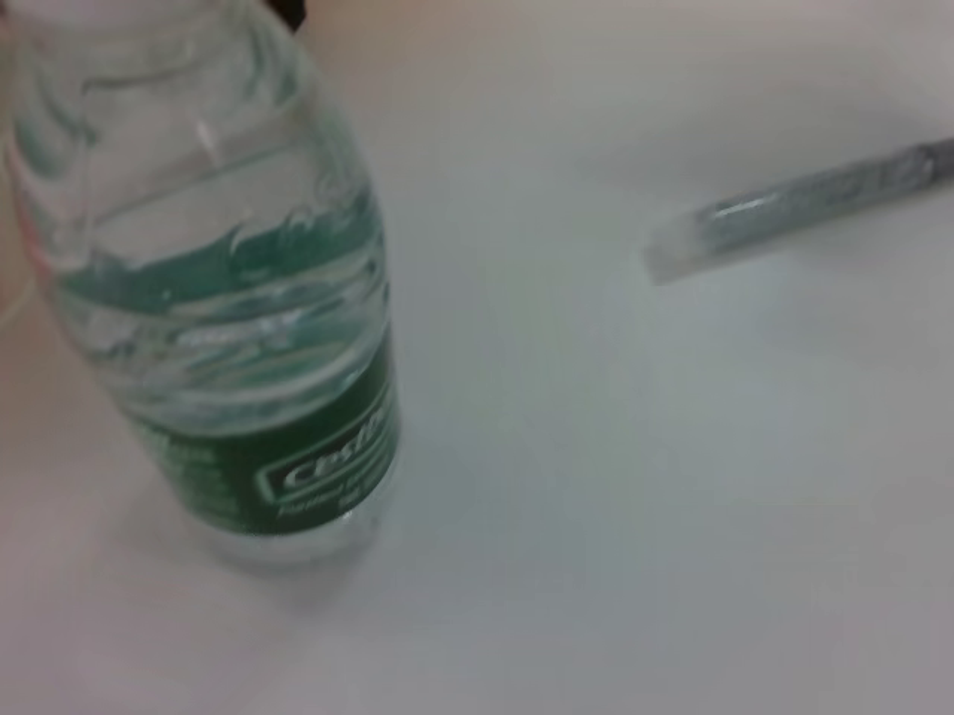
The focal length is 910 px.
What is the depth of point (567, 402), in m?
0.262
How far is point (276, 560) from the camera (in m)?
0.224
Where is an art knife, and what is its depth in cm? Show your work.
Position in the image: (790, 209)
Edges: (793, 179), (808, 228)
Size in the image = √((808 - 793)² + (228 - 179)²) = 51 px
Actual size ≈ 1.7 cm
Distance = focal length · actual size / size in the image = 910 · 1.7 / 51 = 30.3 cm
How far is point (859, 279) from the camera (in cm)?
28.8
